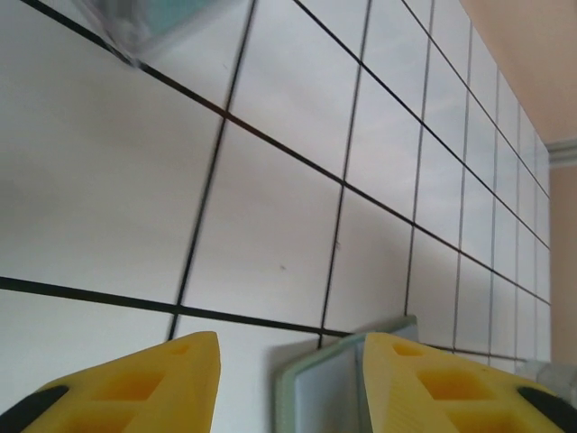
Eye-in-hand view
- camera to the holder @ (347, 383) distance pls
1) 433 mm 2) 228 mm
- 2)
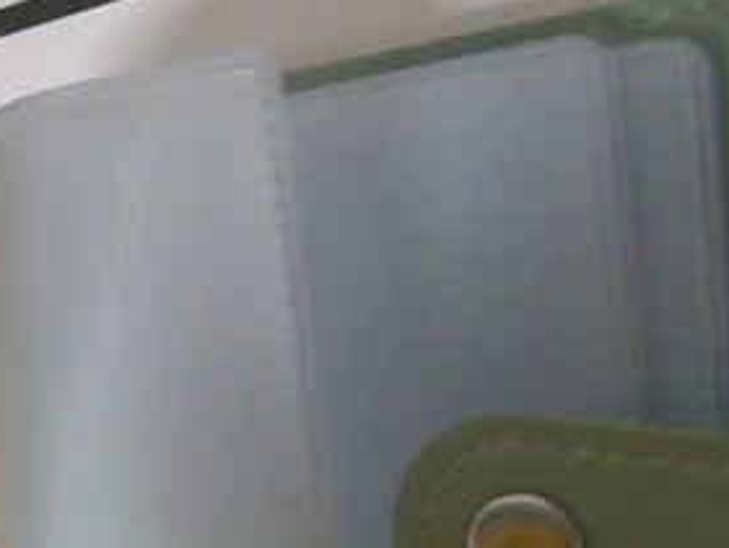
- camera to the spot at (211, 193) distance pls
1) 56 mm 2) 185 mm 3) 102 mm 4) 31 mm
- 3)
